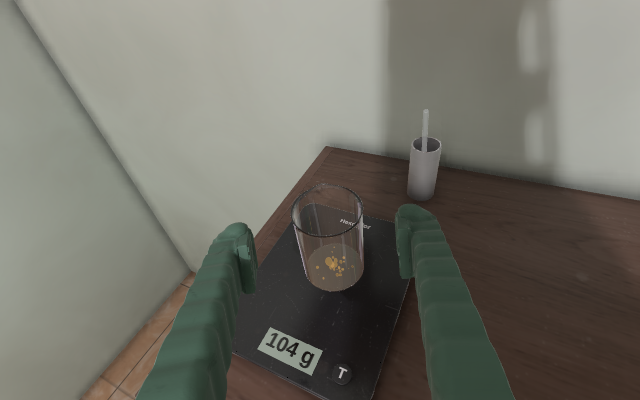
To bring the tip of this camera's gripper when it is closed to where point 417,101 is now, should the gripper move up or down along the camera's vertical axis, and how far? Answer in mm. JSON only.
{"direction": "up", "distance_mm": 173}

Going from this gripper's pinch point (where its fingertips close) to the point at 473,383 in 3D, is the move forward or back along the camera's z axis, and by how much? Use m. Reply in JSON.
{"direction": "back", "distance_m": 0.153}

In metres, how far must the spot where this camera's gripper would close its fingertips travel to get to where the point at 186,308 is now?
0.12

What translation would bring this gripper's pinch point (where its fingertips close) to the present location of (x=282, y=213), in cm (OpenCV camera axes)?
(-5.9, -1.0, 24.5)

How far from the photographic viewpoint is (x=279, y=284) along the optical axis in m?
0.37

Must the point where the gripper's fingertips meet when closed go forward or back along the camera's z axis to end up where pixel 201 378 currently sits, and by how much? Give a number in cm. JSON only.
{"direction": "back", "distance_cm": 13.8}

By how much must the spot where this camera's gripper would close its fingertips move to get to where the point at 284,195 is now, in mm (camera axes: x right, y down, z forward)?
(-87, -41, 526)

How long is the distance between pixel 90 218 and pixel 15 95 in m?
0.38

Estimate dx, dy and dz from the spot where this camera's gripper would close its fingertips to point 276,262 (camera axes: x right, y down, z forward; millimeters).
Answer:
(-56, 46, 158)

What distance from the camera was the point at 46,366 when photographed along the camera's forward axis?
3.159ft

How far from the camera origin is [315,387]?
0.28 meters

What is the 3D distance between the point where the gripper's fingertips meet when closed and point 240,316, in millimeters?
170

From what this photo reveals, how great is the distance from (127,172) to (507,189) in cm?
107.8

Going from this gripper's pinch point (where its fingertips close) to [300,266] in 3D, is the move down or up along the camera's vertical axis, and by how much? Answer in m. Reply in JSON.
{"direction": "down", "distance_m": 0.049}

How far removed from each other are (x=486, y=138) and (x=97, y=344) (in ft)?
4.32

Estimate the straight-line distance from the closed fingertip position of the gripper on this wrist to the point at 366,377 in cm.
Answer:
14.4

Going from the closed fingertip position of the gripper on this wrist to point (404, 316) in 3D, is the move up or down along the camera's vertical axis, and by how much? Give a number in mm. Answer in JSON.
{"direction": "down", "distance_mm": 93}

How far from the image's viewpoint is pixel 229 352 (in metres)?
0.13

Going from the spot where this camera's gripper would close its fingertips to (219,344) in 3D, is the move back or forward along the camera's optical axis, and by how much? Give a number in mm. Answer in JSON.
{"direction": "back", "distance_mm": 114}

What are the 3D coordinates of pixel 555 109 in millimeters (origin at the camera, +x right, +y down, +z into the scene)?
(290, -111, 397)
